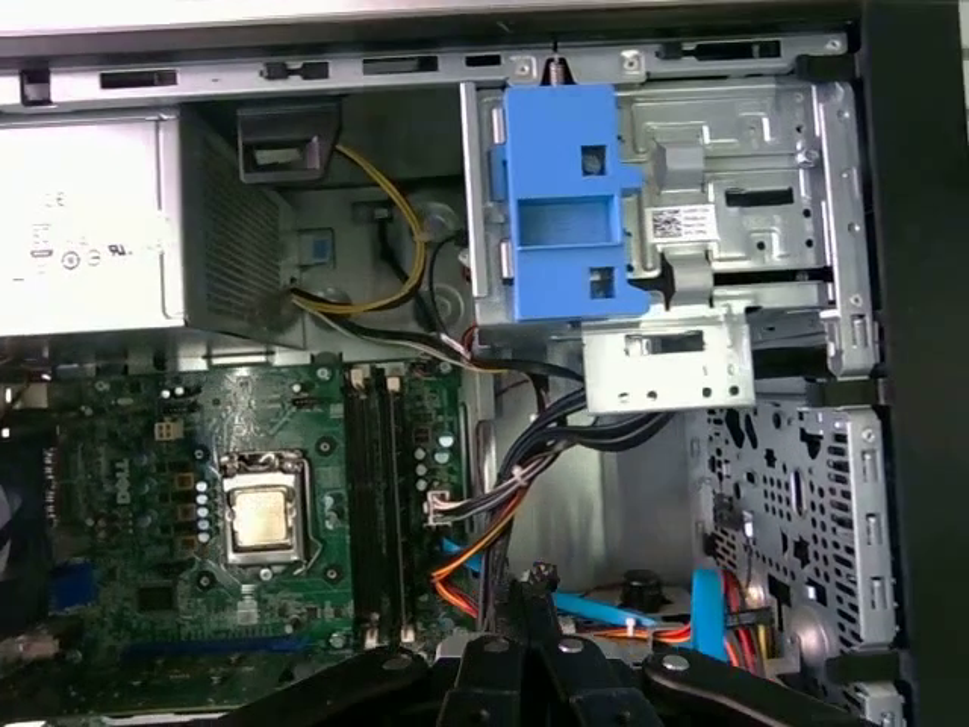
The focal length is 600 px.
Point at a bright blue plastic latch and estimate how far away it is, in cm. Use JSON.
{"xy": [567, 188], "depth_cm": 20.6}
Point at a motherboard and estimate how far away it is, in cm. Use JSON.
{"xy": [239, 538], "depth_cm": 34.7}
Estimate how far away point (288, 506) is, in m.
0.35
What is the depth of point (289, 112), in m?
0.22
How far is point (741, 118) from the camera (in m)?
0.22
